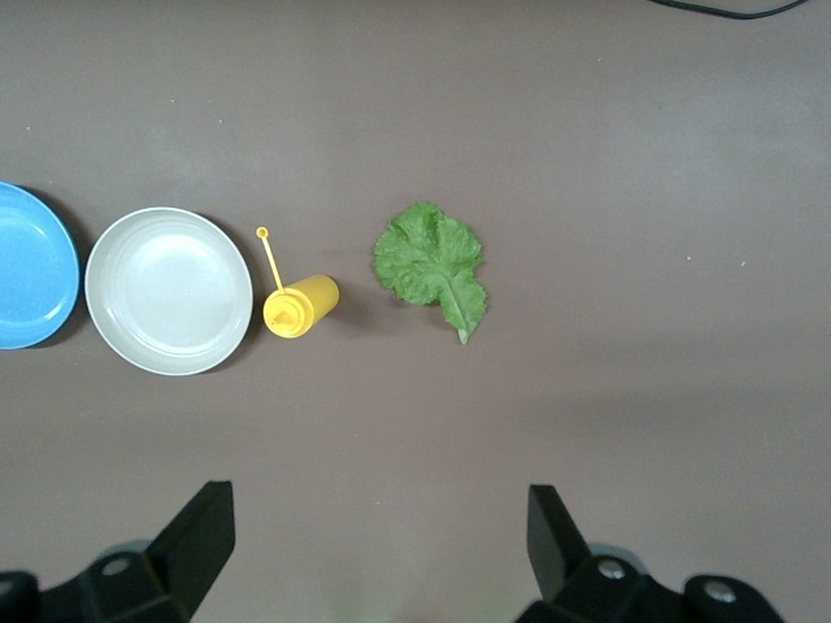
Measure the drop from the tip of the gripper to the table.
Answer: roughly 44.5 centimetres
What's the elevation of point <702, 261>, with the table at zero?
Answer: roughly 0.0 centimetres
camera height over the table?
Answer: roughly 59.7 centimetres
